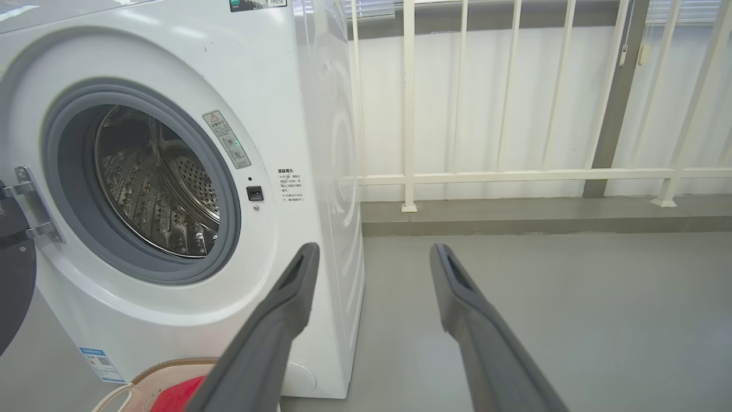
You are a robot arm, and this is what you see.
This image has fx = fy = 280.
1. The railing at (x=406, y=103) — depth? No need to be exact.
Its depth is about 111 cm.
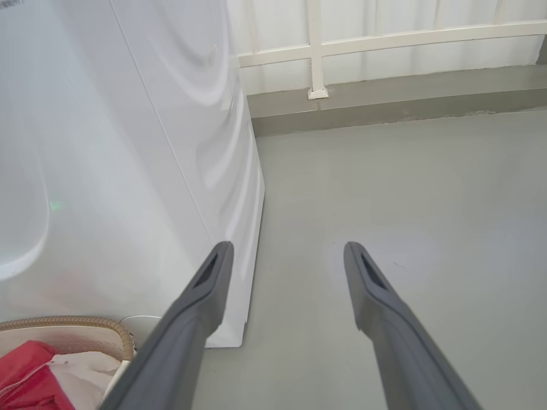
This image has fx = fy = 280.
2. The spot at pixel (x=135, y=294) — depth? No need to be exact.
Its depth is about 32 cm.
